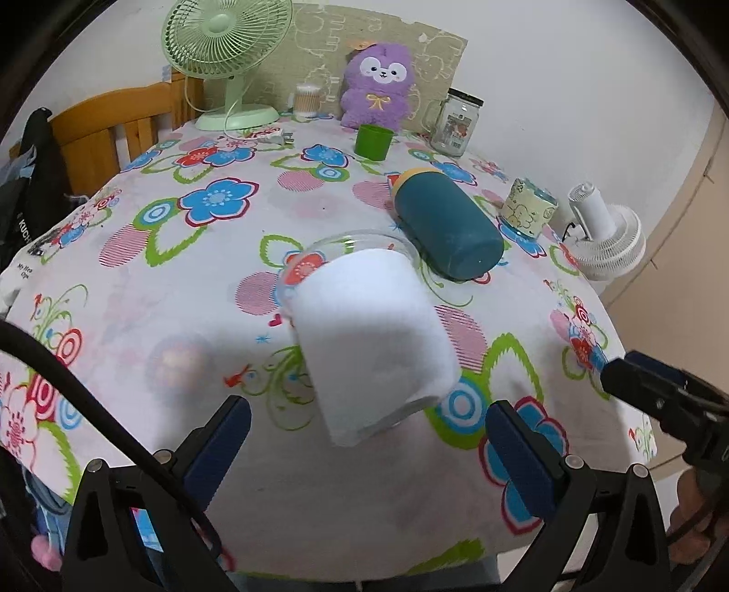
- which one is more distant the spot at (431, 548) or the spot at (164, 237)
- My answer is the spot at (164, 237).
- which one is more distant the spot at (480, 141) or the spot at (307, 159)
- My answer is the spot at (480, 141).
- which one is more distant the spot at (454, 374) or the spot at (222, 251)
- My answer is the spot at (222, 251).
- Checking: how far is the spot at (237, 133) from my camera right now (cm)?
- 36.3 cm.
